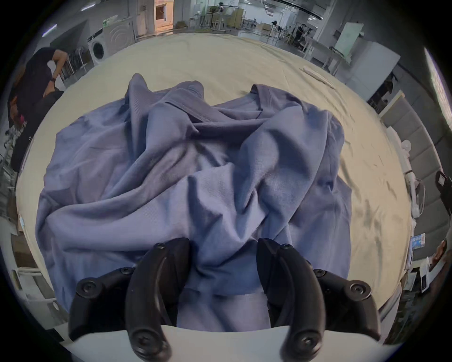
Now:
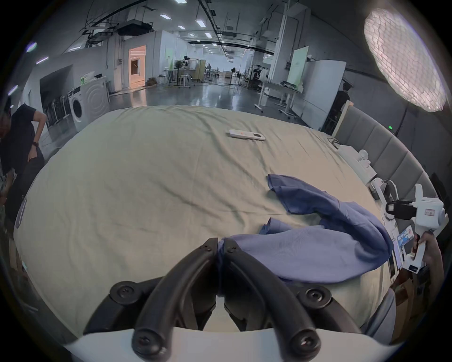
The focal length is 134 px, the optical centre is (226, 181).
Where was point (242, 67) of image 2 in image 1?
[282, 23]
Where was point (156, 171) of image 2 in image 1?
[240, 73]
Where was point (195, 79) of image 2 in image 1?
[230, 25]
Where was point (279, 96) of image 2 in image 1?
[322, 60]
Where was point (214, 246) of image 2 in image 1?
on the gripper
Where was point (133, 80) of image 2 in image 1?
[159, 25]
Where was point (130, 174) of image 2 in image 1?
[201, 70]
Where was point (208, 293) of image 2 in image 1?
on the gripper
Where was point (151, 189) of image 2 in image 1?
[242, 87]
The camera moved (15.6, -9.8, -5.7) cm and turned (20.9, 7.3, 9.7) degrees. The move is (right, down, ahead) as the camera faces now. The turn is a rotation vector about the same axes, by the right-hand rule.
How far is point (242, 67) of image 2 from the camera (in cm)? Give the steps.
In image 1: (282, 23)
Lens distortion: too large to triangulate
Depth by eye ≈ 489.3 cm
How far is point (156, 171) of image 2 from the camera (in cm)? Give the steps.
In image 1: (240, 73)
Lens distortion: too large to triangulate
Depth by eye ≈ 32.8 cm
